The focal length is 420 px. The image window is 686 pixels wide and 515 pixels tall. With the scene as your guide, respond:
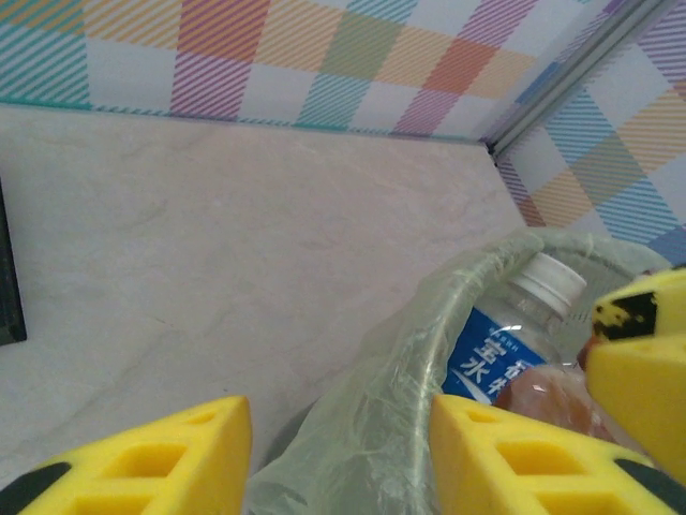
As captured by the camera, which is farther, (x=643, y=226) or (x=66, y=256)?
(x=643, y=226)

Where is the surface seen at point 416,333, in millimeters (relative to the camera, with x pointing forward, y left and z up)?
(167, -31, -29)

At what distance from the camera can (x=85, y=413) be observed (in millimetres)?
337

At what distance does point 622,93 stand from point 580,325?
57.6 centimetres

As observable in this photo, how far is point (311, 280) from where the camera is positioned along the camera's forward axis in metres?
0.49

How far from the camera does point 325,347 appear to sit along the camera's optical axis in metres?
0.45

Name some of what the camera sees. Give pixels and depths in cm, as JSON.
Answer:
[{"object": "bin", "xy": [413, 343], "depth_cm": 16.4}, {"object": "blue-labelled plastic bottle", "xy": [493, 356], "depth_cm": 19.6}]

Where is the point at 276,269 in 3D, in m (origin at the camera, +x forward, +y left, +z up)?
(0.474, 0.068, -0.012)

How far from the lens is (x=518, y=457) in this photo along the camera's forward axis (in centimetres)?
7.0

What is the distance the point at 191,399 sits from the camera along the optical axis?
0.37m

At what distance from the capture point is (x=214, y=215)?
47.5 centimetres

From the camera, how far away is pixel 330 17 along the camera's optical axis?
0.48 meters

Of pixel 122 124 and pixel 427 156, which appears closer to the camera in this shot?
pixel 122 124

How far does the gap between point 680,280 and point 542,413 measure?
73 mm

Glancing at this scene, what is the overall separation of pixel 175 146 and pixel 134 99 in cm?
7.6

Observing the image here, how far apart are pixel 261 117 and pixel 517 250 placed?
1.520 feet

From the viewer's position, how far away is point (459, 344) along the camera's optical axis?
0.20 metres

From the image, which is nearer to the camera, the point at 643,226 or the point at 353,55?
the point at 353,55
